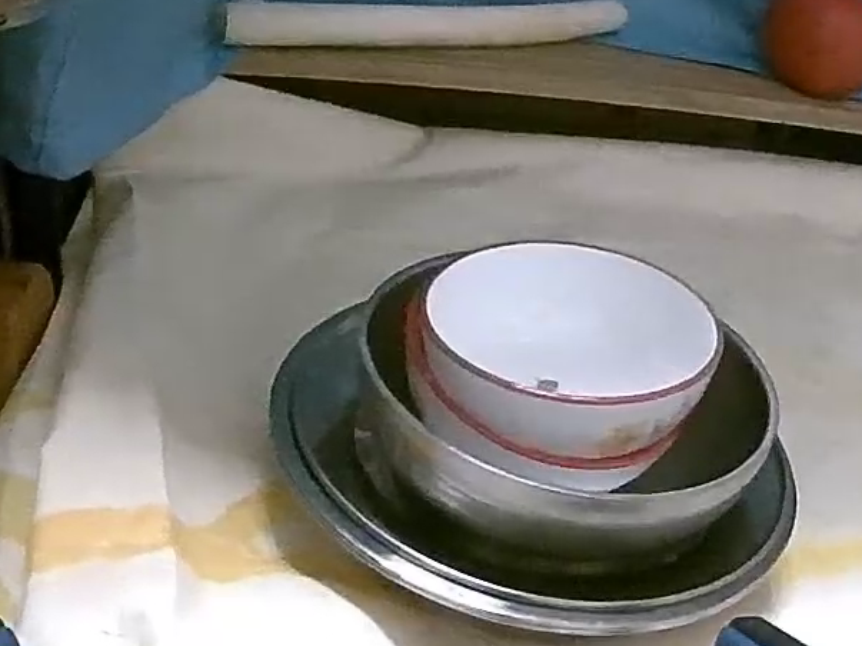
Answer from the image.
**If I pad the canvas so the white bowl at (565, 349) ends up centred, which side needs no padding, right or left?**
Left

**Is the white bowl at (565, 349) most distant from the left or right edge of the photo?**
Left

